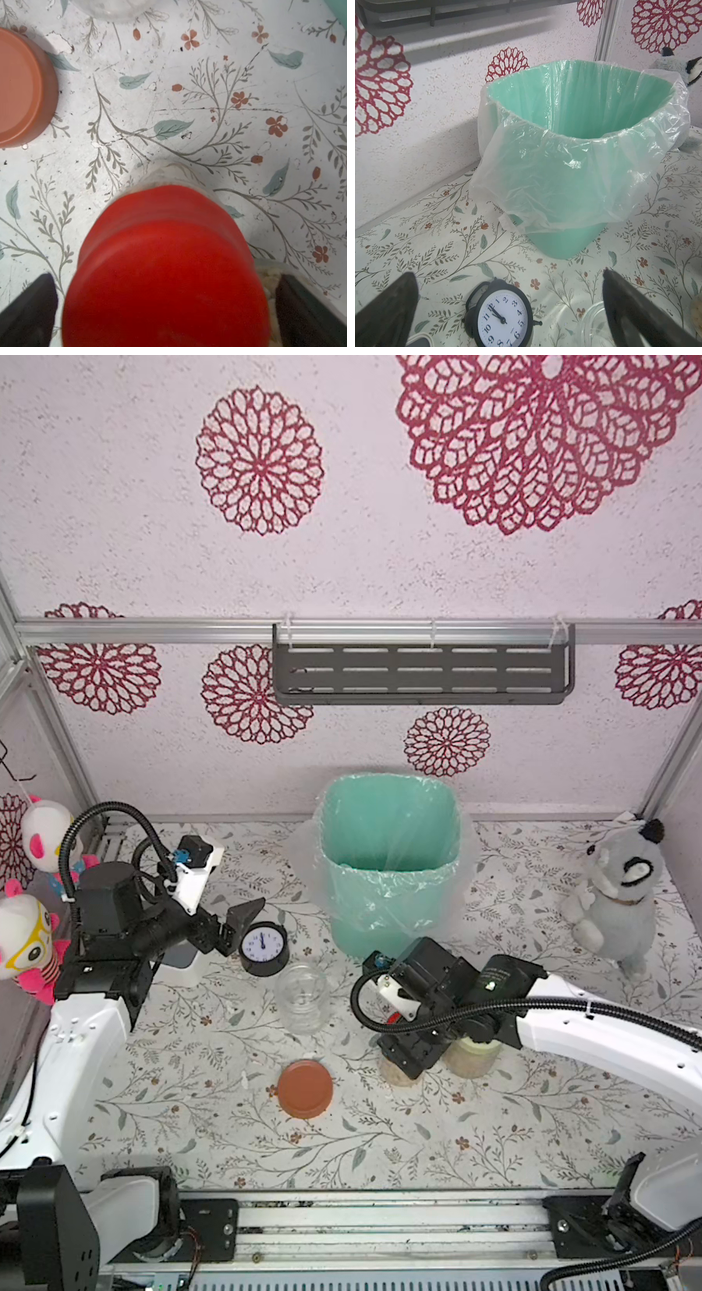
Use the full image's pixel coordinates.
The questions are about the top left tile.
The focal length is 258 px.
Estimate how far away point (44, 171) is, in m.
0.206
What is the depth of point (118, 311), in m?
0.075
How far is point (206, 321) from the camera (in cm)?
7.6
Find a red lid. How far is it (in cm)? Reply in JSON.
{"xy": [160, 277], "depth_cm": 7.5}
